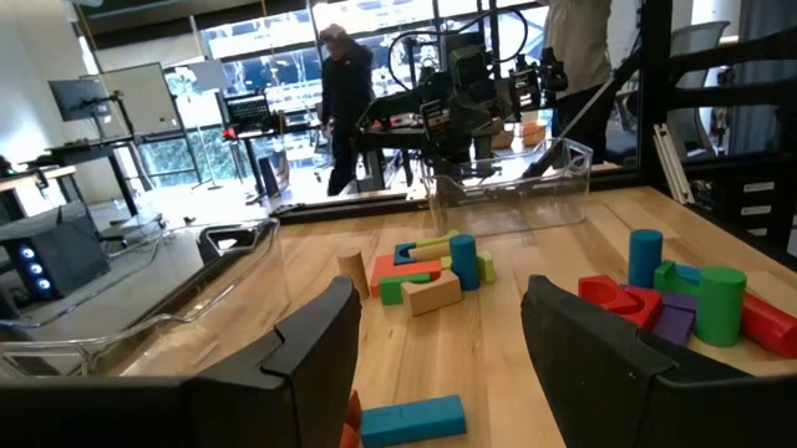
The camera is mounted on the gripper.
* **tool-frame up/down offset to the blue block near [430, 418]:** down by 16.0 centimetres
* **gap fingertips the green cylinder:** 29.7 centimetres
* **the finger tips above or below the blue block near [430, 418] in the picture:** above
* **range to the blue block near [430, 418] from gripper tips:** 19.8 centimetres
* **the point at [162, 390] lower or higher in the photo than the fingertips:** lower
